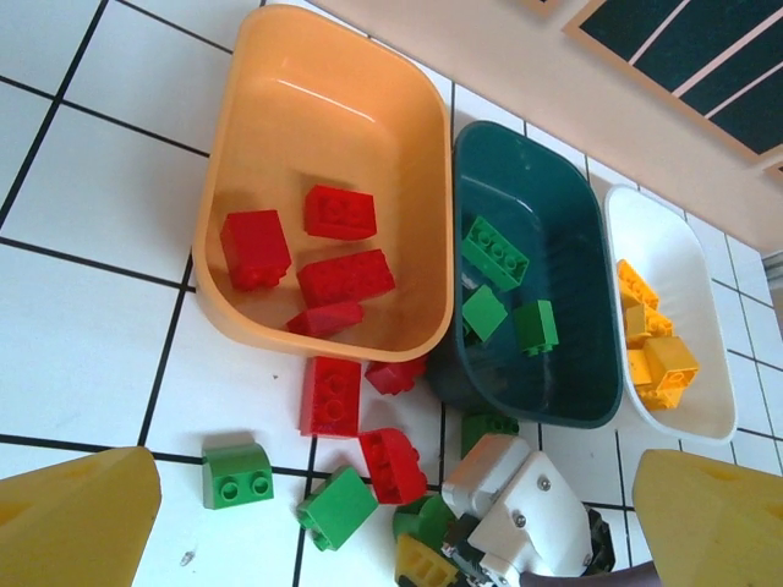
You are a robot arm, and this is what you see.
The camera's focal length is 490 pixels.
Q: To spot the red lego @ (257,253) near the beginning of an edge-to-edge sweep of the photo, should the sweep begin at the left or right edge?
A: Left
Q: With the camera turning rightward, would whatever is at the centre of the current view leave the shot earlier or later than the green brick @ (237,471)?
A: Later
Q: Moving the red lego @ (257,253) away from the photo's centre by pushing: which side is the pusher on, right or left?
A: Right
